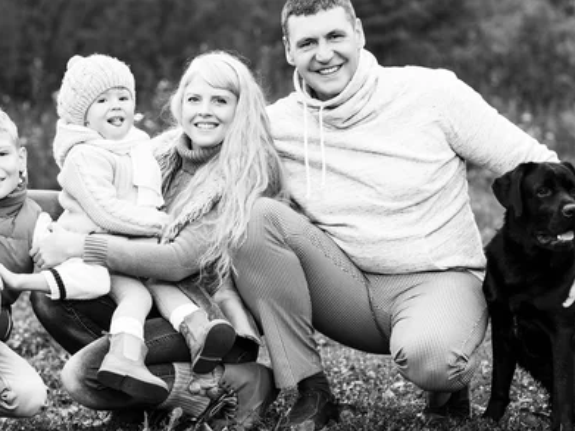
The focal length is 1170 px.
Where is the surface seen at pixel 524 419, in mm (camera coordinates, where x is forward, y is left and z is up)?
(5215, -1046, -904)

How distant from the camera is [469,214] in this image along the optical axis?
542cm

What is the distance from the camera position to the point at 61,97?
5.29m

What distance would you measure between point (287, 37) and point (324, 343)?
2719 mm

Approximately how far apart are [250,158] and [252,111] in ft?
0.77

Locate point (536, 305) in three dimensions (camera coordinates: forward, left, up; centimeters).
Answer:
(483, -102, -37)

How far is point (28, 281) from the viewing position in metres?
4.83

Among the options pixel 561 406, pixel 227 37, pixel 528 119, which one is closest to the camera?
pixel 561 406

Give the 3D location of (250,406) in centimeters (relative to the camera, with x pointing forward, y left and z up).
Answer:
(511, 16, -83)

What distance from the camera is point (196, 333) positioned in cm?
488

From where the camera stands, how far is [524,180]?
4.96 m

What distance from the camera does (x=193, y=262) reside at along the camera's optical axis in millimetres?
5008

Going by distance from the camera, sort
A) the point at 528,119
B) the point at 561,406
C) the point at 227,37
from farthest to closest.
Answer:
1. the point at 227,37
2. the point at 528,119
3. the point at 561,406

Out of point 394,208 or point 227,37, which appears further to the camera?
point 227,37

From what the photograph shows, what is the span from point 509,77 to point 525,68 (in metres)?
0.58

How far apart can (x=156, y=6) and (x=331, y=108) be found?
1726cm

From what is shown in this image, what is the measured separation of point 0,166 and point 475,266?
2137 mm

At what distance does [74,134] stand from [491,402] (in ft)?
7.20

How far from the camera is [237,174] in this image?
5075 millimetres

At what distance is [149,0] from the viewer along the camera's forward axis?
71.8 feet

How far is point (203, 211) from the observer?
5.05 meters

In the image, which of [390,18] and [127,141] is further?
[390,18]
